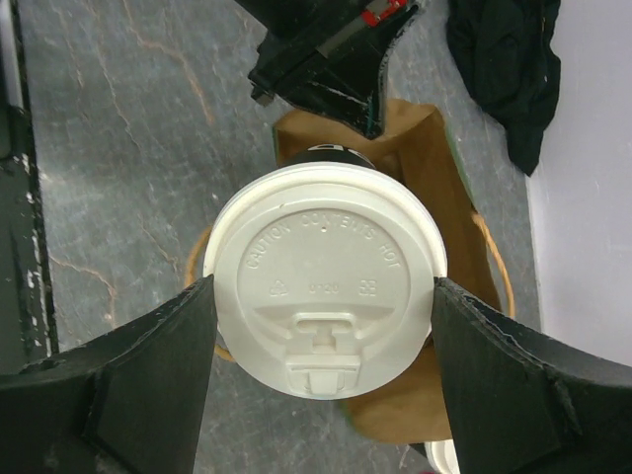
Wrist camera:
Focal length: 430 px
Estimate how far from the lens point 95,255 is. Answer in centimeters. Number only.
41.9
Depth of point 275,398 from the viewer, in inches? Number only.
19.5
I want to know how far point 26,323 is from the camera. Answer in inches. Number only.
15.3
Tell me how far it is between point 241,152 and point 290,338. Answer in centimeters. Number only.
37.1
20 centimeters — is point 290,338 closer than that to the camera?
Yes.
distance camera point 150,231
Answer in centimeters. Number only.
44.3
